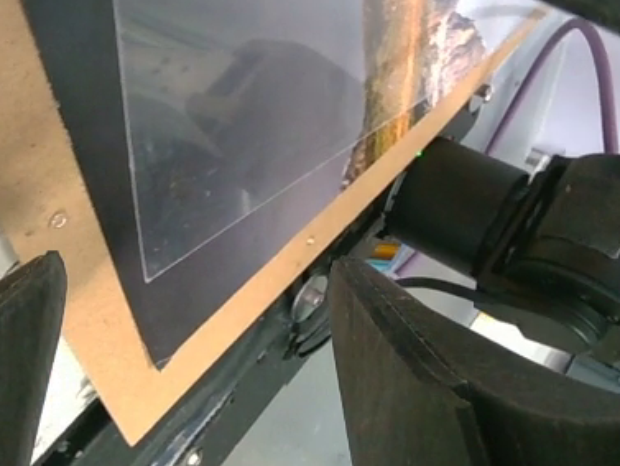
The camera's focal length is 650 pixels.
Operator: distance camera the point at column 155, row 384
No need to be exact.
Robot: From the lens, the point at column 155, row 384 is about 0.23 m away.
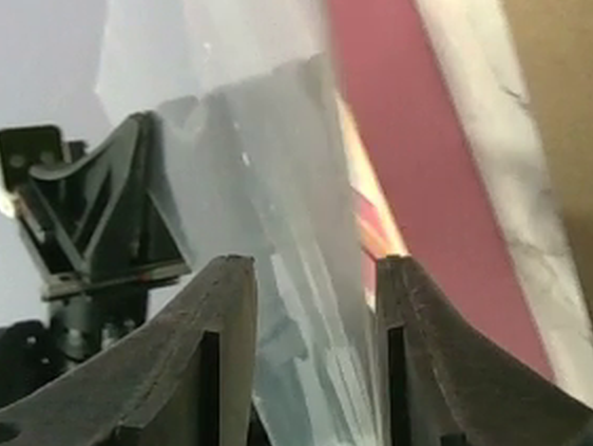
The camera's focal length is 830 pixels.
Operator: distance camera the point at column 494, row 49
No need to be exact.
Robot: From the lens, the point at column 494, row 49 is about 0.13 m away.
